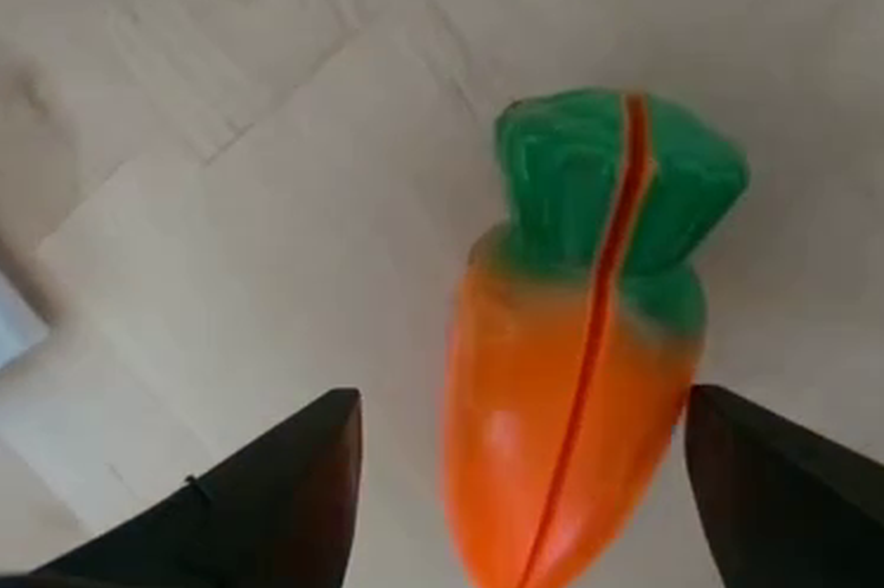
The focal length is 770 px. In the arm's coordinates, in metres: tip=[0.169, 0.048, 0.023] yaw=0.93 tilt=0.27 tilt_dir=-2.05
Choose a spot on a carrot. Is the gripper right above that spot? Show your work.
Carrot: at (587, 341)
Where the gripper would land: (521, 414)
Error right in the image: about 0.009 m
Error up in the image: about 0.014 m
Image right, in the arm's axes = (cos(yaw), sin(yaw)) = (cos(0.93), sin(0.93)) = (0.598, 0.802)
Image up, in the arm's axes = (-sin(yaw), cos(yaw)) = (-0.802, 0.598)
Move = error right * image right + error up * image up = 0.009 * (0.598, 0.802) + 0.014 * (-0.802, 0.598) = (-0.006, 0.016) m
New position = tip + move = (0.169, 0.048) + (-0.006, 0.016) = (0.163, 0.064) m
Distance to move = sqrt((-0.006)^2 + 0.016^2) = 0.017 m
Lined up (within 0.02 m)? 0.017 < 0.02, so yes
